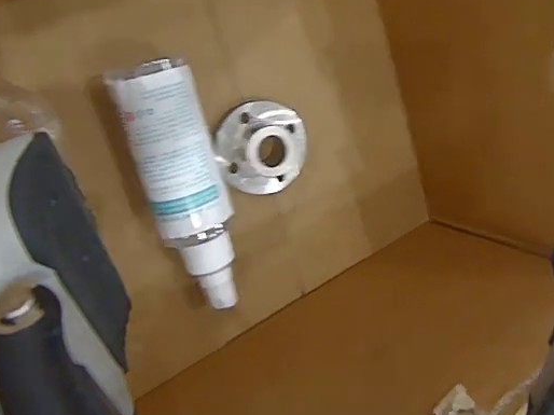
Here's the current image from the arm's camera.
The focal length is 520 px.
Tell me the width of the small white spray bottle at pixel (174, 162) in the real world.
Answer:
3.9 centimetres
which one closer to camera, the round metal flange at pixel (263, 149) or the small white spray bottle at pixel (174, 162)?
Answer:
the small white spray bottle
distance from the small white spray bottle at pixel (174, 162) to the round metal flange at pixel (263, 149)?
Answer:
6.9 centimetres
